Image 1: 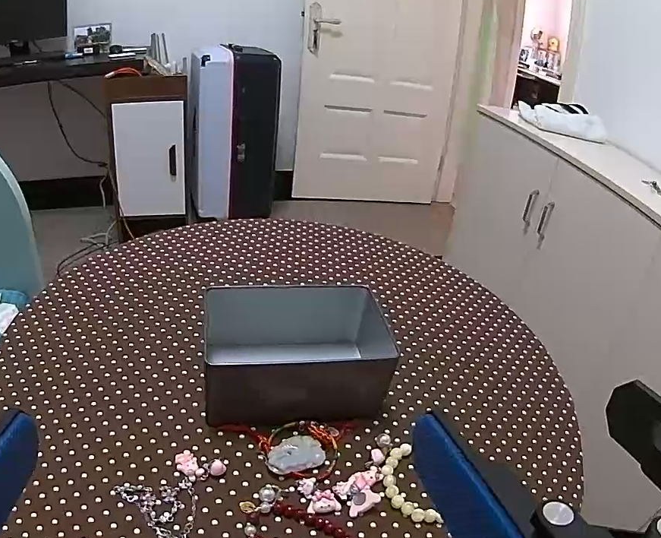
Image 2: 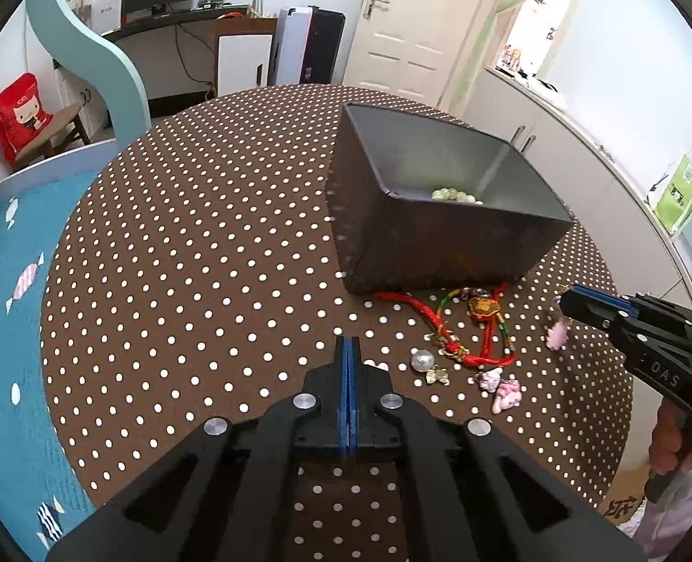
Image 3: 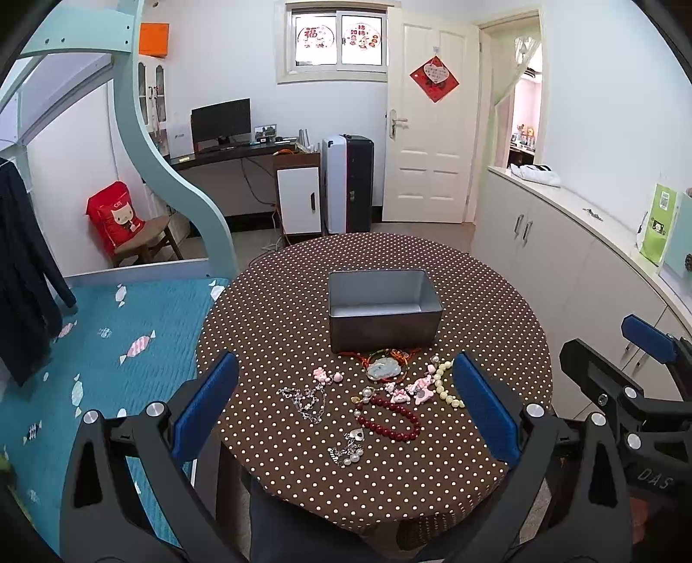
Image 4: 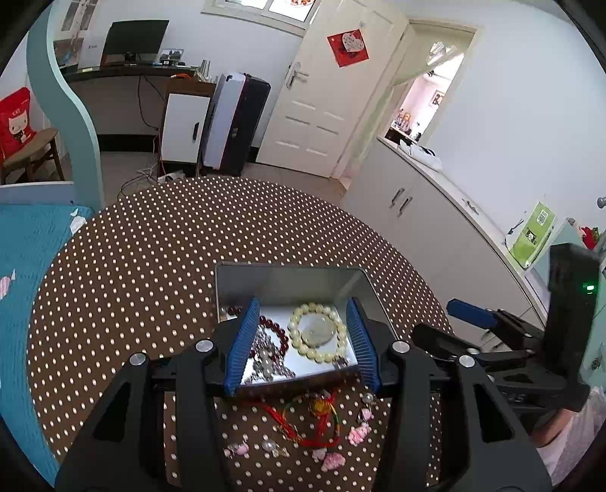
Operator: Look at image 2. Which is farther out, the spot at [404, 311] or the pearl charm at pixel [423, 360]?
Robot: the spot at [404, 311]
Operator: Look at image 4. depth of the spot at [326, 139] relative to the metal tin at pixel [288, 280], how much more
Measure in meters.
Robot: The gap is 1.93 meters.
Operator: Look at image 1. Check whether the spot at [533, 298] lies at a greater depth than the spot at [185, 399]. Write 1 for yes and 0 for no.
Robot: 1
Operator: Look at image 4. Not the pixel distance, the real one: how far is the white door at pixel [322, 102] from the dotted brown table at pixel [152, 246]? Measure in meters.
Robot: ~2.09 meters
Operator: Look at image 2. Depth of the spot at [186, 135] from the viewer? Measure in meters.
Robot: Around 0.21 meters.
